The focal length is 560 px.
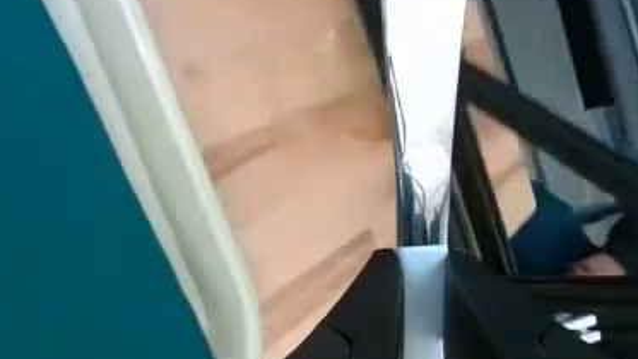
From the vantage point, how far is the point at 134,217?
0.907 feet

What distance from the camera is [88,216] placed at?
0.856ft

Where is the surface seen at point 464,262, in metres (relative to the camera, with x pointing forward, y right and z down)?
(0.095, 0.025, 0.014)

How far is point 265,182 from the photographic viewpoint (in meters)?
0.340

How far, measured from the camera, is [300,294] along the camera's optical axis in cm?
34.8

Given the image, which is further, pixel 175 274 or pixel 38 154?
pixel 175 274

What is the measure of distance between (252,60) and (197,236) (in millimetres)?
118

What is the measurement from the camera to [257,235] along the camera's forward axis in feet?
1.085

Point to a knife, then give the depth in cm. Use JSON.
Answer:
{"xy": [418, 53], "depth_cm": 9.0}

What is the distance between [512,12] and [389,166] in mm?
293

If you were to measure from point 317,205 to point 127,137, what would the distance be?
0.134 m

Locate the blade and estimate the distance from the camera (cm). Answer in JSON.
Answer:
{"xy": [421, 235], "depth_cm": 9.1}

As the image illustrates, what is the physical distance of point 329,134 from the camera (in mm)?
383

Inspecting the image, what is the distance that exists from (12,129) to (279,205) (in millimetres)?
153

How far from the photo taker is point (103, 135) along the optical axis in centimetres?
27.0

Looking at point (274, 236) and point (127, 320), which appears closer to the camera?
point (127, 320)

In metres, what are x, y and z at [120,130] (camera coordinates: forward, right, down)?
(0.278, -0.098, -0.024)

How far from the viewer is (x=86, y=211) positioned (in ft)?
0.856

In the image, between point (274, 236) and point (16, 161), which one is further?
point (274, 236)
